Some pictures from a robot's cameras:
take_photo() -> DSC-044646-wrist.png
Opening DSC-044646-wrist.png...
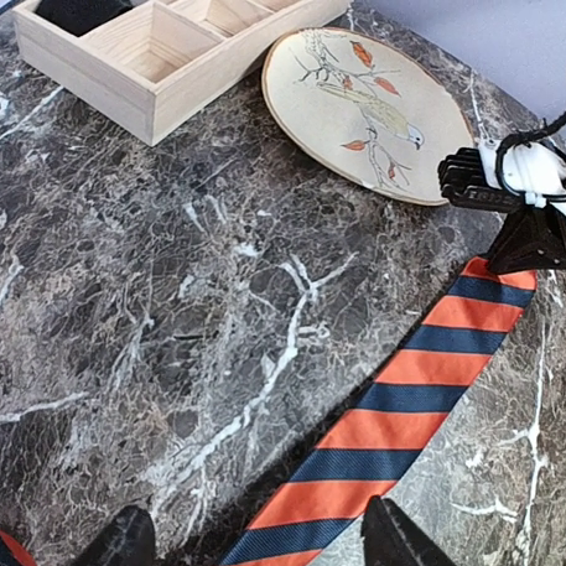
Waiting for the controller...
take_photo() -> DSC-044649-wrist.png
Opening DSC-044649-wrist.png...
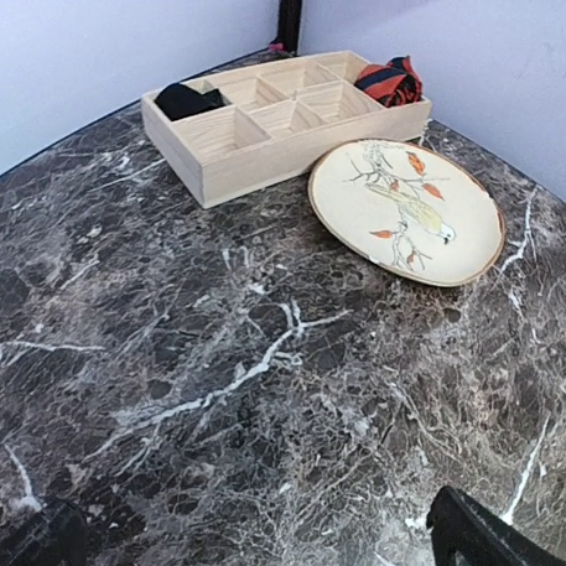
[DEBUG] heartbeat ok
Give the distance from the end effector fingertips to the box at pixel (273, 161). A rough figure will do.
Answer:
~36 cm
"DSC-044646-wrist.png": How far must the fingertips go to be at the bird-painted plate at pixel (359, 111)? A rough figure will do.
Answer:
~33 cm
